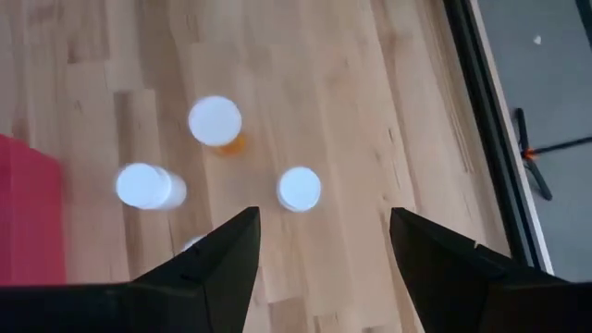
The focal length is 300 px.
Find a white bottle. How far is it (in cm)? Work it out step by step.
Position in the image: (151, 189)
Opposite edges: (146, 208), (155, 166)
Size in pixels = sqrt((155 - 146)**2 + (208 - 166)**2) = 43 px
Physical size ~ 3.6 cm
Depth = focal length * physical size / size in pixels = 300 * 3.6 / 43 = 25.1 cm
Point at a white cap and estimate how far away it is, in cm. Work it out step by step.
Position in the image: (215, 115)
Opposite edges: (189, 121), (240, 121)
Size in pixels = 240 - 189 = 51 px
Physical size ~ 4.5 cm
Depth = focal length * physical size / size in pixels = 300 * 4.5 / 51 = 26.5 cm
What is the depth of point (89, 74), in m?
0.329
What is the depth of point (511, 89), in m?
1.364
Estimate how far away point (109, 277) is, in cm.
29.8
